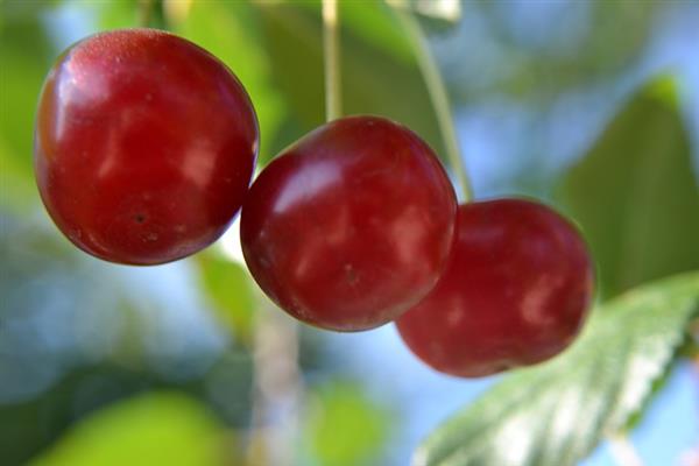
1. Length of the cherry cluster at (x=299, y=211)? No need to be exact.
about 2 inches
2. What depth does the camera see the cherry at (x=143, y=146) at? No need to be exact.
about 6 inches
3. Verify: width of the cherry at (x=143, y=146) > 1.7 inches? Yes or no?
no
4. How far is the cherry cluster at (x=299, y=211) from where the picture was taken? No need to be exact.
about 6 inches
